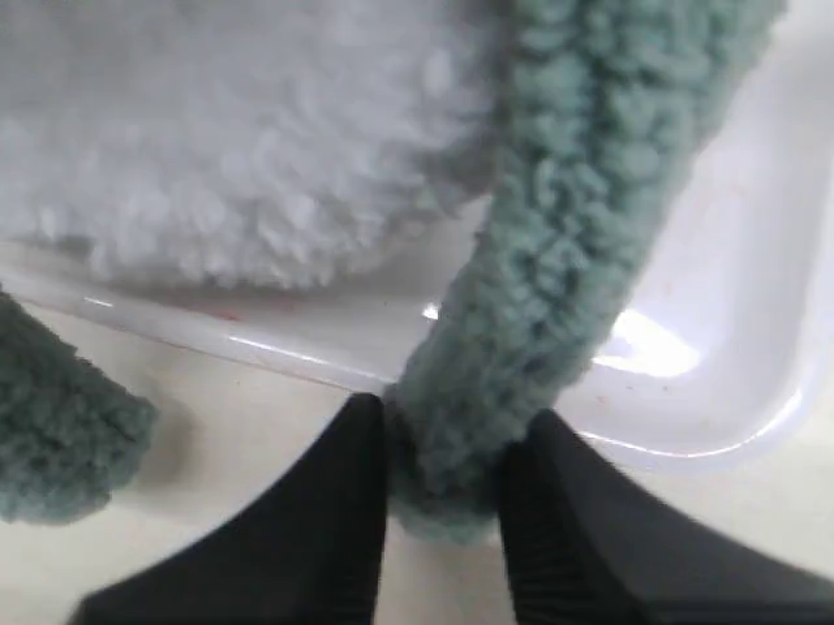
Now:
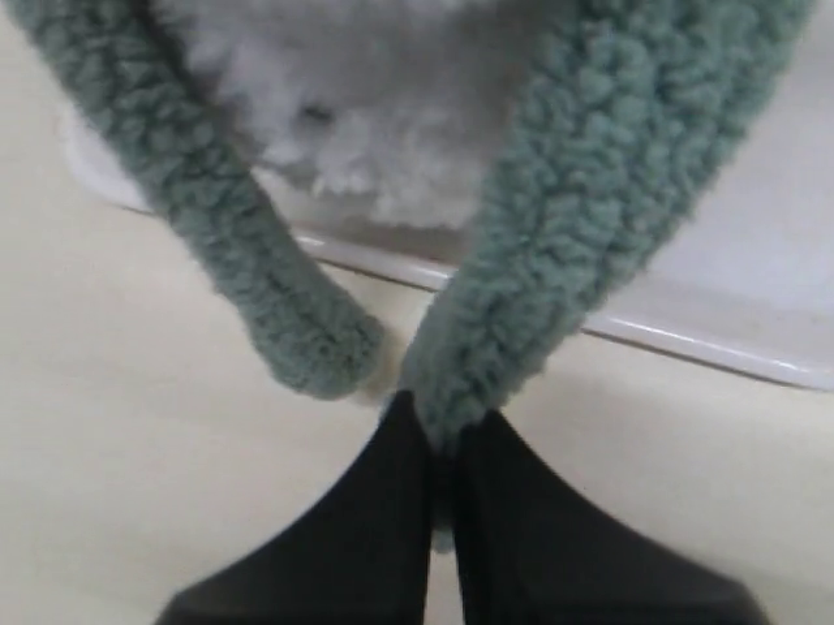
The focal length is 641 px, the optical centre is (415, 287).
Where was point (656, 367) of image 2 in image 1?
hidden
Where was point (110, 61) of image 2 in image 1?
out of view
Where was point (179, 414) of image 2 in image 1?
out of view
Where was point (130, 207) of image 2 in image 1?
out of view
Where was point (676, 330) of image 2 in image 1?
hidden
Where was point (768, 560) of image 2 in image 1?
out of view
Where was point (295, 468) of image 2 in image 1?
[38, 592]
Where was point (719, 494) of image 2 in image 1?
hidden
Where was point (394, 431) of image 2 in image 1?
on the gripper
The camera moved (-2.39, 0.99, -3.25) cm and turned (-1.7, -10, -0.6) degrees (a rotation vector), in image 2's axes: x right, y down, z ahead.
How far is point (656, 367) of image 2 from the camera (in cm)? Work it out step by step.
In image 1: hidden, so can't triangulate
Depth: about 18.0 cm
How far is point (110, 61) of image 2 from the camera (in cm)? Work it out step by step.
In image 1: out of view, so can't triangulate
Depth: about 10.3 cm
